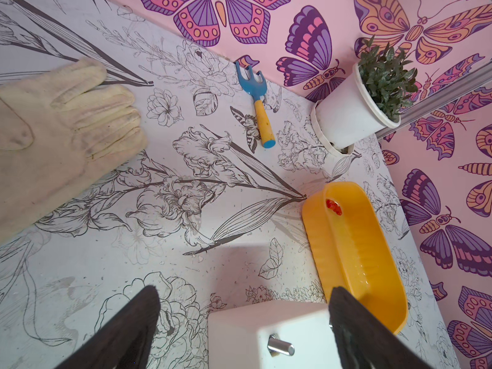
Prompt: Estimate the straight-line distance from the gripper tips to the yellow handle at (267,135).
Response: About 33.6 cm straight-line.

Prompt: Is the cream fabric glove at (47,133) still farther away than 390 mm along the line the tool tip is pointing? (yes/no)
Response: No

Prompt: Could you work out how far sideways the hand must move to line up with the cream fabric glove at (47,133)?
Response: 21.4 cm to the left to line up with the cream fabric glove at (47,133).

